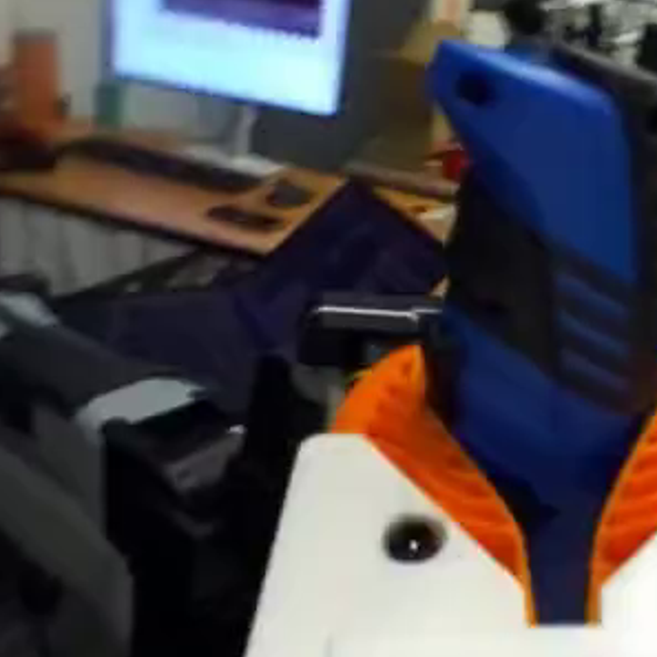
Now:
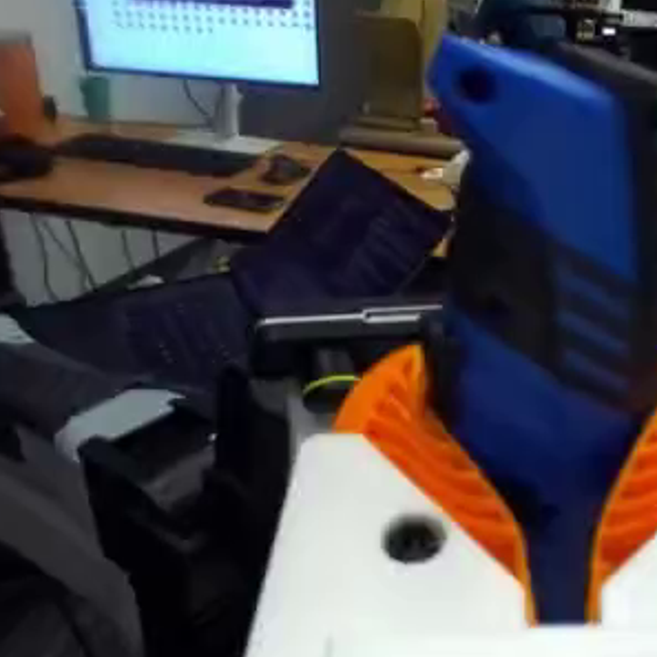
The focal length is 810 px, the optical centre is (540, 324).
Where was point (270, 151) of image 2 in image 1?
[276, 174]
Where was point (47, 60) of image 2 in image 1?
[68, 61]
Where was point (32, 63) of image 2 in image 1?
[52, 61]
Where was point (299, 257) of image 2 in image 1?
[305, 278]
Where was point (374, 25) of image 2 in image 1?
[394, 63]
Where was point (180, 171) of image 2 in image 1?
[184, 183]
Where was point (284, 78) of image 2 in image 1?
[300, 104]
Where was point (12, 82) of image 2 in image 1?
[29, 78]
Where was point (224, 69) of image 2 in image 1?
[242, 89]
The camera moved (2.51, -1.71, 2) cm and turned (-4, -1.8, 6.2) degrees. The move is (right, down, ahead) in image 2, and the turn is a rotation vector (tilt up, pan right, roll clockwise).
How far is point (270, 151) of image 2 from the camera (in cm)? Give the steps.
Match in image 1: (276, 174)
Lens distortion: small
With the camera's turn undone = (276, 174) rotated by (4, 1.8, -6.2) degrees = (283, 145)
Parallax in x = 283 - 270 = 13 px
Pixels from centre = 283 - 540 = -257 px
Depth = (focal length · move right - pixels from centre · move ahead) / parallax = (810 · 2.51 - (-257) · 2) / 13 = (2033.1 - (-514)) / 13 = 2547.1 / 13 = 195.9 cm
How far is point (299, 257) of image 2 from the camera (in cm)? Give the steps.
Match in image 1: (305, 278)
Lens distortion: small
With the camera's turn undone = (305, 278) rotated by (4, 1.8, -6.2) degrees = (325, 246)
Parallax in x = 325 - 299 = 26 px
Pixels from centre = 325 - 540 = -215 px
Depth = (focal length · move right - pixels from centre · move ahead) / parallax = (810 · 2.51 - (-215) · 2) / 26 = (2033.1 - (-430)) / 26 = 2463.1 / 26 = 94.7 cm
